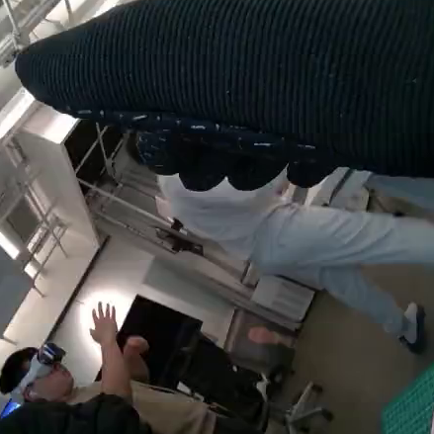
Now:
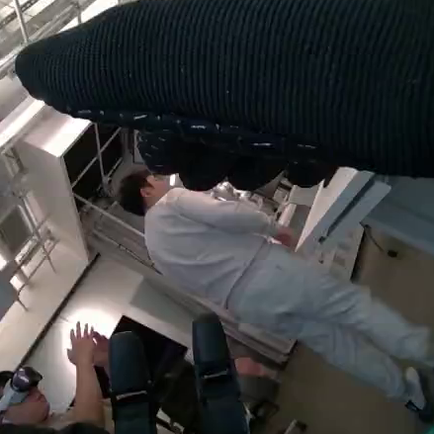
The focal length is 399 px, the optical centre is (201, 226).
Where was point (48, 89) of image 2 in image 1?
on the gripper
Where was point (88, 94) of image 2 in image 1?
on the gripper
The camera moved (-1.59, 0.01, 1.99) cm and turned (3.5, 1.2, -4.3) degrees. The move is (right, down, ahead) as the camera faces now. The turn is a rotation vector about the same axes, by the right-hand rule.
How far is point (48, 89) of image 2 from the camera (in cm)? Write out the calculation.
Same point in image 1: it moves with the camera, so can't triangulate
Estimated depth ≈ 8.9 cm
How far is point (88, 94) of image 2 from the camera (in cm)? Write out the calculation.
Same point in image 1: it moves with the camera, so can't triangulate
Estimated depth ≈ 8.6 cm
